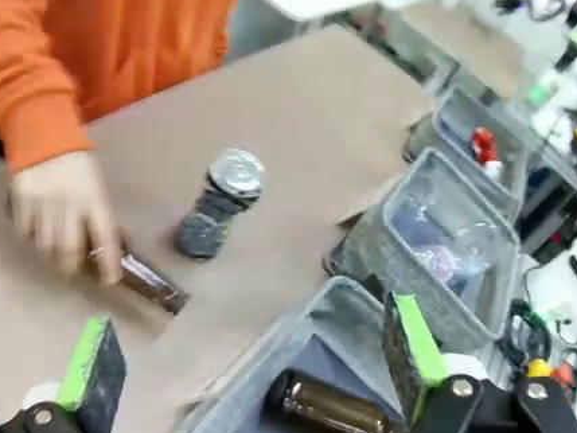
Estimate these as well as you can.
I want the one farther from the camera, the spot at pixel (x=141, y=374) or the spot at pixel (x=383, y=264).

The spot at pixel (x=383, y=264) is farther.

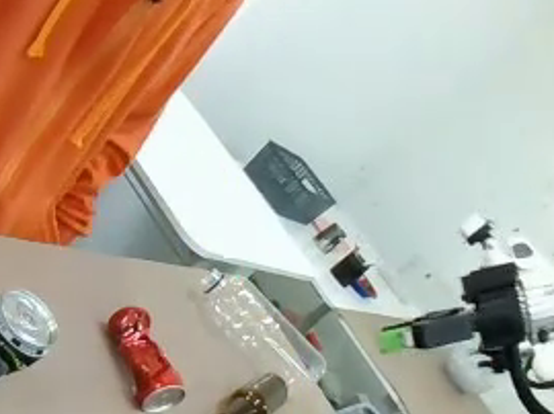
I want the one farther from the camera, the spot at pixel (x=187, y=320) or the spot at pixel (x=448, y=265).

The spot at pixel (x=448, y=265) is farther.

